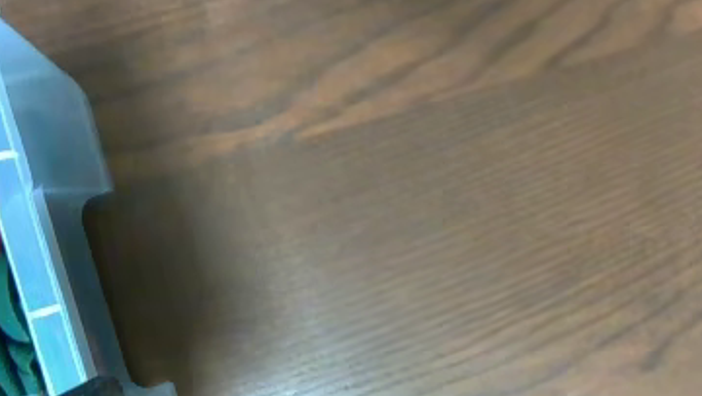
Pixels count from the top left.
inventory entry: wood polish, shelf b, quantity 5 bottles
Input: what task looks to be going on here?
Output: it's hard to tell, since the view is mostly a bare wooden surface.
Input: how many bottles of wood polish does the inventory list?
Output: 5 bottles
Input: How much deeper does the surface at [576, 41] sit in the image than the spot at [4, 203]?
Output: About 137 mm
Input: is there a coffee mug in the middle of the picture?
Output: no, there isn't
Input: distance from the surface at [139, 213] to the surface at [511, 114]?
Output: About 209 mm
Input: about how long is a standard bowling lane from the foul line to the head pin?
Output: it's about 60 feet, or roughly 18 meters.
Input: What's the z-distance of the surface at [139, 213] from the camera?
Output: About 350 mm
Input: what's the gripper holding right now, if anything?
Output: nothing that can be seen
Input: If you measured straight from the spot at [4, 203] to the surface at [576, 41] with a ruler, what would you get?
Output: About 290 mm
